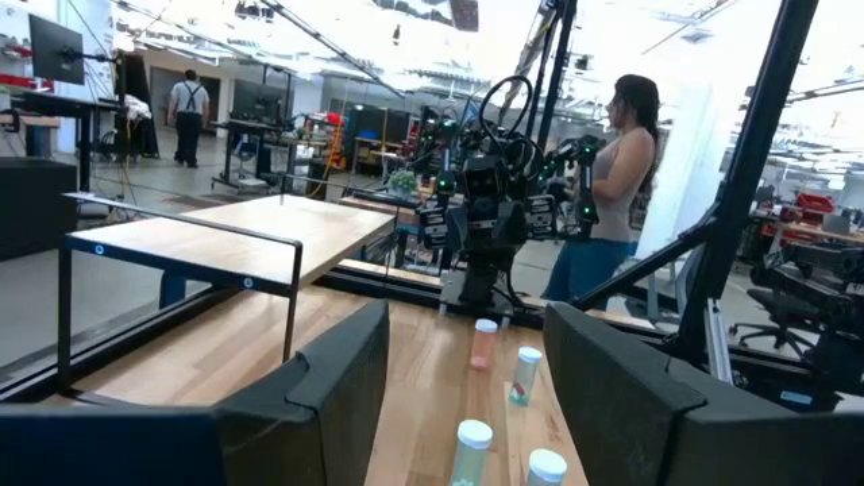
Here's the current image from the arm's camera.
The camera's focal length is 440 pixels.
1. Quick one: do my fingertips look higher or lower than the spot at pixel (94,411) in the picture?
Higher.
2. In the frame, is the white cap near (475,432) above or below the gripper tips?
Below.
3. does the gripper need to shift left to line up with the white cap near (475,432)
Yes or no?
No.
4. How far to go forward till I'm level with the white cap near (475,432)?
~7in.
